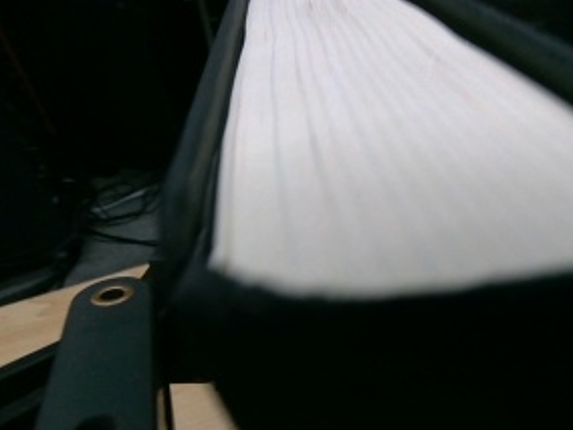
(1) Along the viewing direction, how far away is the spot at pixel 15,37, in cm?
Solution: 162 cm
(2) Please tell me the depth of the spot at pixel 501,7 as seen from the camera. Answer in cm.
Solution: 168 cm
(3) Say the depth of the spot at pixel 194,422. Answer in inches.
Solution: 10 in
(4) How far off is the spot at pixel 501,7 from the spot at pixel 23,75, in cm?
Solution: 182 cm
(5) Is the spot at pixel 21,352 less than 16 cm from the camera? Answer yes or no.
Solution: no
